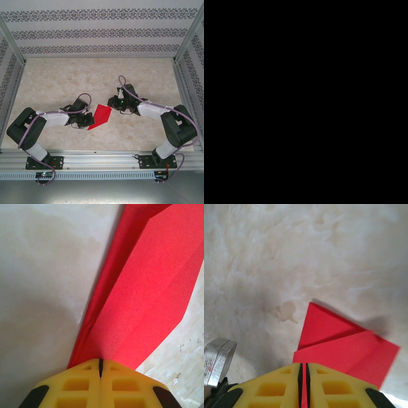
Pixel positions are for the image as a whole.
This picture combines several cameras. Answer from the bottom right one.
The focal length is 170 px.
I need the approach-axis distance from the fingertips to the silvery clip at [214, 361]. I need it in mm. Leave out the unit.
58

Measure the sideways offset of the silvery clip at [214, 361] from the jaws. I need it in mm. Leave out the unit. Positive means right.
-89

